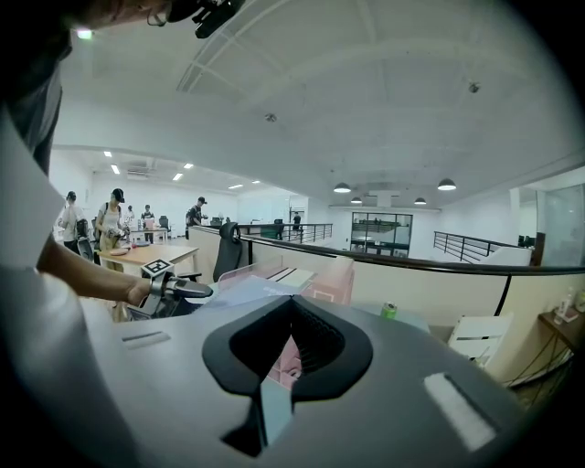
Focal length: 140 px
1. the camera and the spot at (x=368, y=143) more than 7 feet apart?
yes
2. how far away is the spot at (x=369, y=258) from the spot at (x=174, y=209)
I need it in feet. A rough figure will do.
about 26 feet
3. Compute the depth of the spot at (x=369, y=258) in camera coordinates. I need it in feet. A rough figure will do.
about 2 feet
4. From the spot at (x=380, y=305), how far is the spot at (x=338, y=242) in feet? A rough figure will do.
about 21 feet
